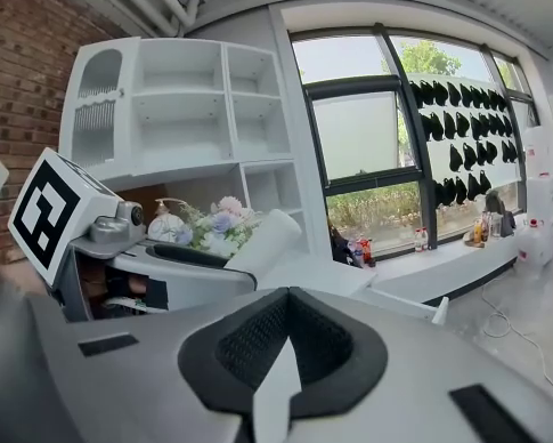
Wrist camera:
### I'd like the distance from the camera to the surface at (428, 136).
42.0 in

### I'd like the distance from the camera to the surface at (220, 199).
34.6 in

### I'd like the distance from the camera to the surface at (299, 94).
36.1 in

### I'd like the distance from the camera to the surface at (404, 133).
45.2 in

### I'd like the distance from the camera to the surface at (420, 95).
39.1 in

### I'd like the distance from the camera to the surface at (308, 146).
37.8 in

